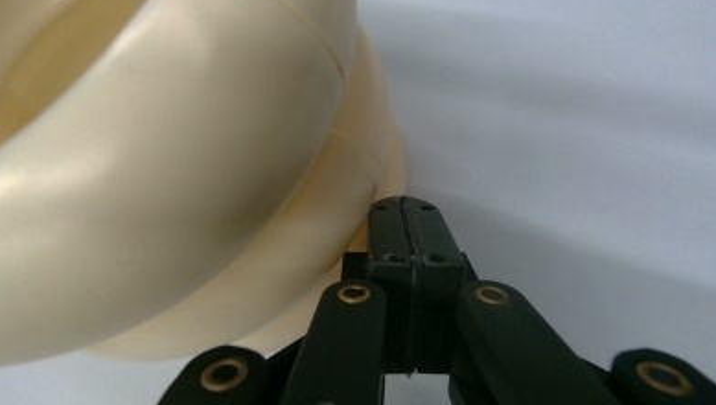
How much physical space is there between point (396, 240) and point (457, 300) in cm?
1.8

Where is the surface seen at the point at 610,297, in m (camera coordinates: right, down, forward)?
(0.068, 0.026, 0.107)

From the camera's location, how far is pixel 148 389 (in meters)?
0.13

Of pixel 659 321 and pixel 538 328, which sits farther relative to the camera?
pixel 659 321

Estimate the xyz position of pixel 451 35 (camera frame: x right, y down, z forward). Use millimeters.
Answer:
(35, -62, 149)

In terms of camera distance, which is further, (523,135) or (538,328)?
(523,135)

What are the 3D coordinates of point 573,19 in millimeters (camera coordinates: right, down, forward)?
(76, -64, 139)

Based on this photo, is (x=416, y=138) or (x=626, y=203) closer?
(x=626, y=203)

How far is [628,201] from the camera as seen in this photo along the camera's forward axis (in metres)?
0.11

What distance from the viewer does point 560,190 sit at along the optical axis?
12.0cm

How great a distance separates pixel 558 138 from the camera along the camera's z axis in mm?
125

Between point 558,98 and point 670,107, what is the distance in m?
0.03

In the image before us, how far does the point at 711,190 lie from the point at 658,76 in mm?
40

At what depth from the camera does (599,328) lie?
4.16 inches

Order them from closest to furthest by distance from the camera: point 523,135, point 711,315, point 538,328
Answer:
1. point 538,328
2. point 711,315
3. point 523,135

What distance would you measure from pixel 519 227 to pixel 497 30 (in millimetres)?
75

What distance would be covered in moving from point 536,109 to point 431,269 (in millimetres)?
85

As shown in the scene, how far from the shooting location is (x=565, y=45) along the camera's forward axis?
13.6 cm

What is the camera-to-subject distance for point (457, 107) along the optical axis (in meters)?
0.14

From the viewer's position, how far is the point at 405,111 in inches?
5.61

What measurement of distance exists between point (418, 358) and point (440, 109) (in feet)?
0.29

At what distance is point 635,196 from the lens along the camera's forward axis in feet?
0.37

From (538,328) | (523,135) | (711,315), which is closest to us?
(538,328)
